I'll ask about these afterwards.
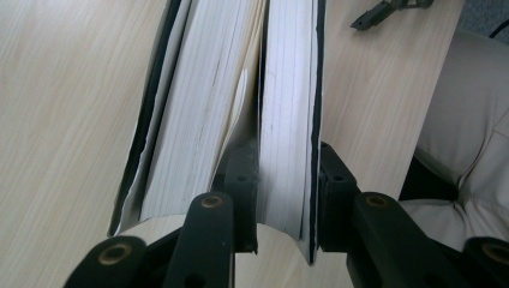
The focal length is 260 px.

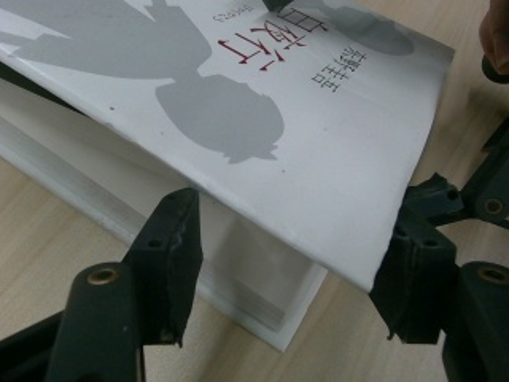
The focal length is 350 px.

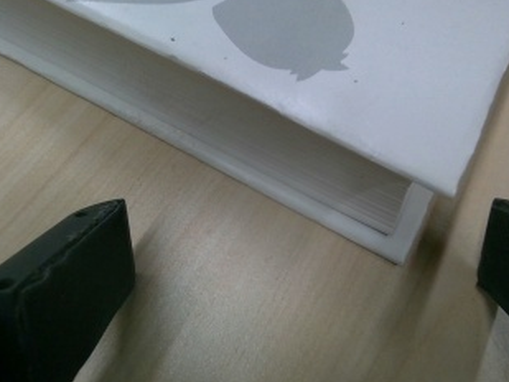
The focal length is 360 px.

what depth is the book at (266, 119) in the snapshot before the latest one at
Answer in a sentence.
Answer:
It's about 7.8 cm away.
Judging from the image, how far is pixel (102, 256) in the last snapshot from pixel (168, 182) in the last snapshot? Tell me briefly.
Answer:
4.1 cm
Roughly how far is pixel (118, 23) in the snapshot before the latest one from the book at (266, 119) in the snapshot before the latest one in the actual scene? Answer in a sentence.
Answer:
I'd say 5.0 cm.
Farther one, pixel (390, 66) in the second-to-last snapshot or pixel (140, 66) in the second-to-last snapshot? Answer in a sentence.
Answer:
I'd go with pixel (390, 66) in the second-to-last snapshot.
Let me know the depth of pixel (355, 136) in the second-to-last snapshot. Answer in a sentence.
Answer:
It's about 8.1 cm away.
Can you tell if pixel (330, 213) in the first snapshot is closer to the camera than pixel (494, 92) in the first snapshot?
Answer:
Yes
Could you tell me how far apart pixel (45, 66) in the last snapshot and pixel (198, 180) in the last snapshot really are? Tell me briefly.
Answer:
Just about 7.7 cm.
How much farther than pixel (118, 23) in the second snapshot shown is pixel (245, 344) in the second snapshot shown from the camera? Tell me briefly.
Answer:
Estimated 4.3 cm.
